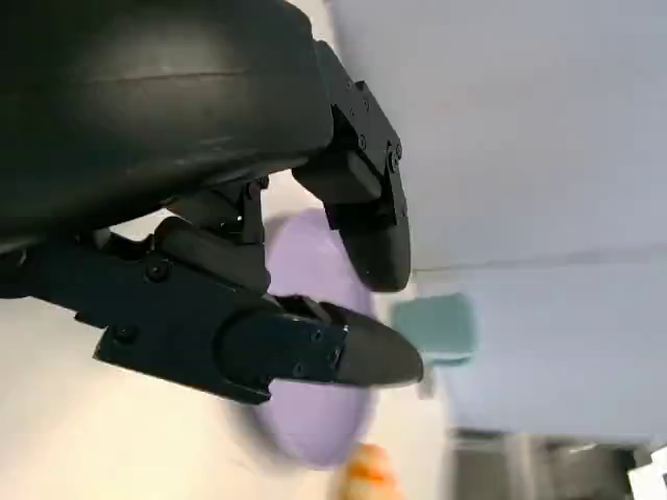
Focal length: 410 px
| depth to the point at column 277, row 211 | 32.7 cm. |
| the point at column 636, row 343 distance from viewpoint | 51.7 cm. |
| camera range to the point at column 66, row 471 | 17.0 cm. |
